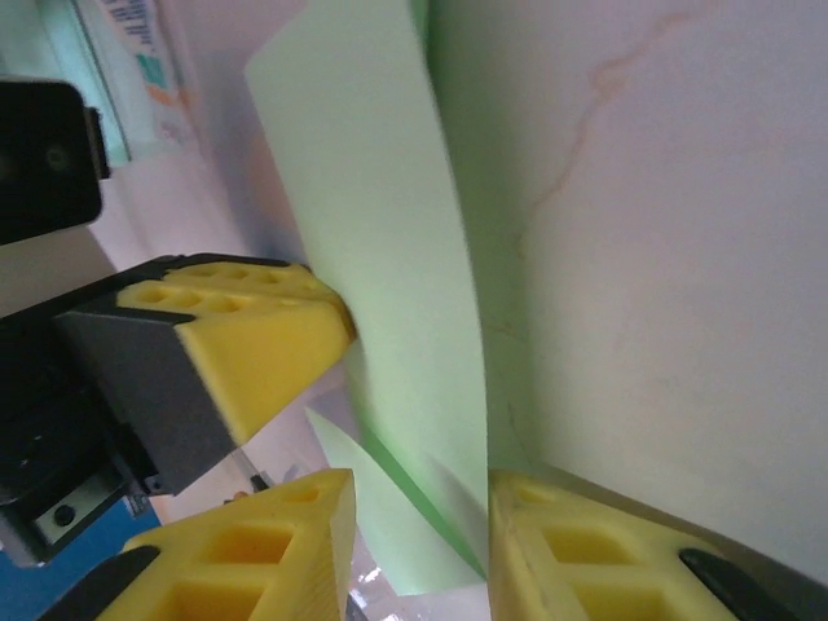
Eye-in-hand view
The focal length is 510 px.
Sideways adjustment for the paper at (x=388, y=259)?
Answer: left: 0.006 m
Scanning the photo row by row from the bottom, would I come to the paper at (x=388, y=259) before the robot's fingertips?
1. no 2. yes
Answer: 1
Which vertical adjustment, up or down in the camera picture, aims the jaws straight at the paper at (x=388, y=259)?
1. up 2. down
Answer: 1
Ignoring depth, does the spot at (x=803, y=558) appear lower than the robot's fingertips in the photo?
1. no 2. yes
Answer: 2
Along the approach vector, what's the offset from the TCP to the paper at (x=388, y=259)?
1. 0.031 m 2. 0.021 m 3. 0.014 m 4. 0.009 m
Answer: 1
